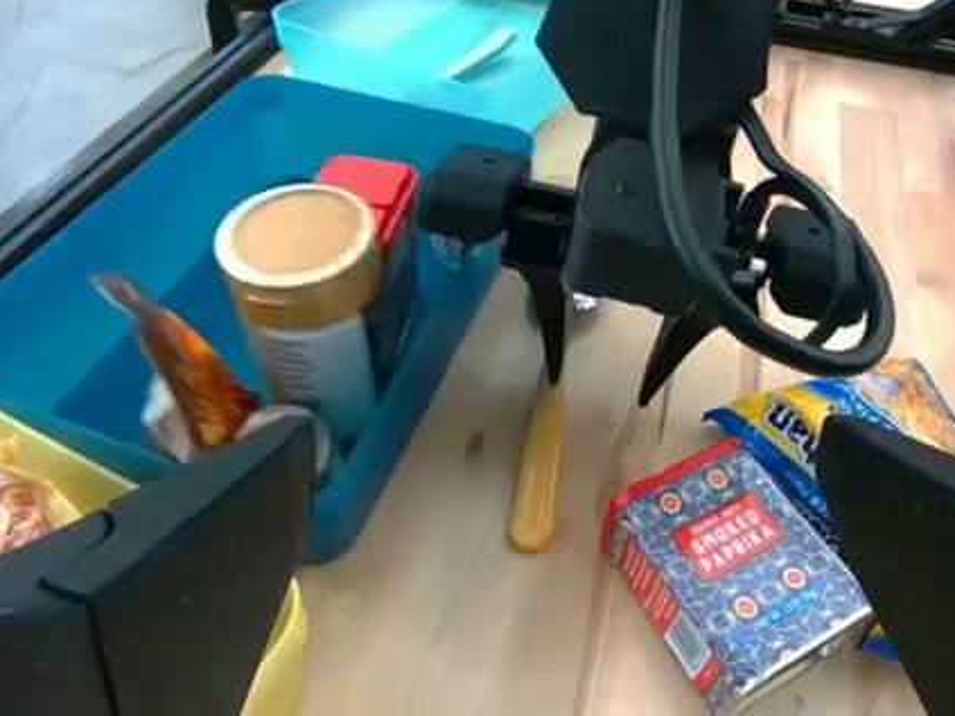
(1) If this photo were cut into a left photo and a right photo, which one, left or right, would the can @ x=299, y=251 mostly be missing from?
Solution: right
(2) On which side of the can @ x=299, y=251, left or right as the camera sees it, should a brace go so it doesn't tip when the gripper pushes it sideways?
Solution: left
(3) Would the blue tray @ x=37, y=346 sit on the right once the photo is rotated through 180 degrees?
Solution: yes
